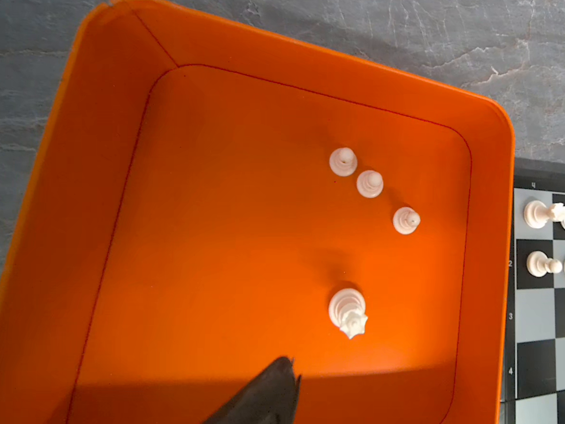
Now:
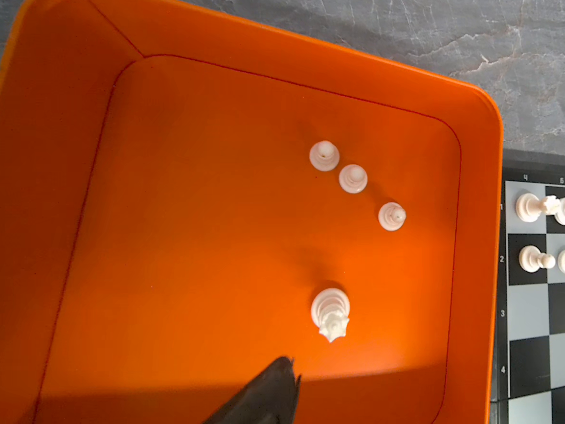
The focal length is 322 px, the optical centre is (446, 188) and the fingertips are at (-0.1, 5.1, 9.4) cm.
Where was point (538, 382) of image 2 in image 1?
[544, 384]
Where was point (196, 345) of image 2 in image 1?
[219, 340]
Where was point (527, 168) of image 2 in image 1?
[534, 176]
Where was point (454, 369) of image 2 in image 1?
[464, 368]
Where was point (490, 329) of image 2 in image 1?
[500, 330]
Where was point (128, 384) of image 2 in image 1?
[154, 377]
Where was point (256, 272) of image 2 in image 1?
[277, 272]
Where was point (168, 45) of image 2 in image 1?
[201, 56]
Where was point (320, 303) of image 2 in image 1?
[338, 303]
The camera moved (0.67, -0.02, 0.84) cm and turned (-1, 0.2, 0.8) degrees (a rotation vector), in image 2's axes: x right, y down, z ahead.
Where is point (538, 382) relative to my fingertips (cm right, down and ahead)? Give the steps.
Match in image 1: (544, 384)
Lens distortion: small
Corrected for the turn = (544, 384) rotated by (1, -0.2, -0.8) degrees = (544, 375)
Shift in y = 375 − 382 = -7 px, too small to triangulate
Estimated depth ≈ 20.8 cm
Right of the camera ≈ 6.0 cm
Down from the camera ≈ 11.7 cm
Offset = (right, down, depth) − fingertips = (6.0, 11.7, 20.8) − (-0.1, 5.1, 9.4) = (6.1, 6.6, 11.4) cm
Between the fingers? no
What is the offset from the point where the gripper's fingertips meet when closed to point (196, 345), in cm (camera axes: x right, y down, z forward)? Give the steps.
Match in image 1: (219, 340)
Lens distortion: small
Corrected for the turn = (219, 340) rotated by (1, -0.2, -0.8) degrees = (221, 337)
Shift in x = 221 − 196 = 25 px
Pixels from centre = 221 − 446 = -225 px
Depth = (focal length × move right − pixels from centre × move ahead) / shift = (322 × 0.67 − (-225) × 0.84) / 25 = (215.74 − (-189)) / 25 = 404.74 / 25 = 16.2 cm
Right of the camera ≈ -12.6 cm
Down from the camera ≈ 7.4 cm
Offset = (right, down, depth) − fingertips = (-12.6, 7.4, 16.2) − (-0.1, 5.1, 9.4) = (-12.5, 2.3, 6.8) cm
Between the fingers? no
